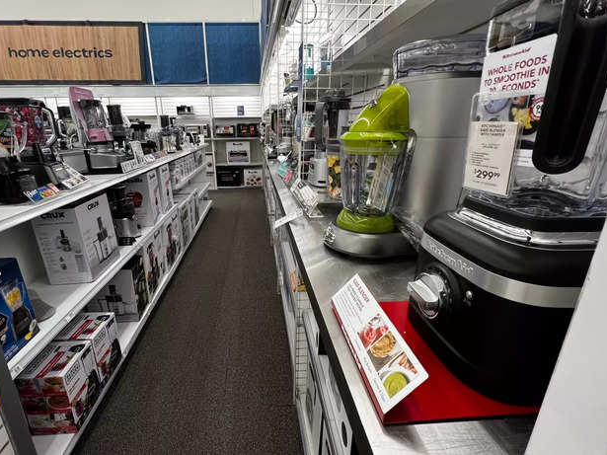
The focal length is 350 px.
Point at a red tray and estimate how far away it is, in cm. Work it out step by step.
Location: (438, 386)
Endpoints: (379, 303), (484, 417)
Span in pixels = sqrt((484 - 379)^2 + (417 - 303)^2) = 155 px
True span: about 23.8 cm
Distance = focal length * true span / span in pixels = 350 * 23.8 / 155 = 53.7 cm
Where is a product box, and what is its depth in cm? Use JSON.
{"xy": [7, 302], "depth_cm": 114.6}
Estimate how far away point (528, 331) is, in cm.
47.4
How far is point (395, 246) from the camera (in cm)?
93.8
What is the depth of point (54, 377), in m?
1.354
